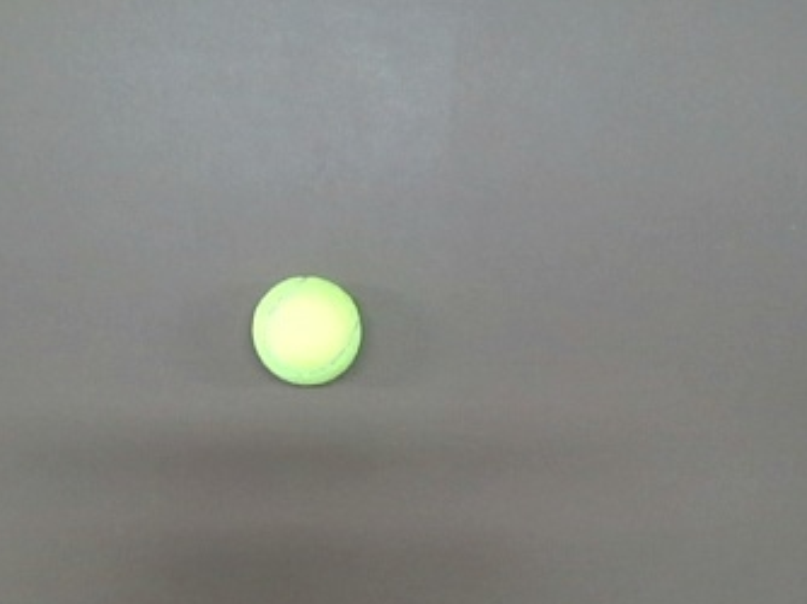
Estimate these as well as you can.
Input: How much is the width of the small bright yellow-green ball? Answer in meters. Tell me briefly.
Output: 0.068 meters wide.
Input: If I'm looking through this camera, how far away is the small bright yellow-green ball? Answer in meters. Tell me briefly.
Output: Around 0.553 meters.
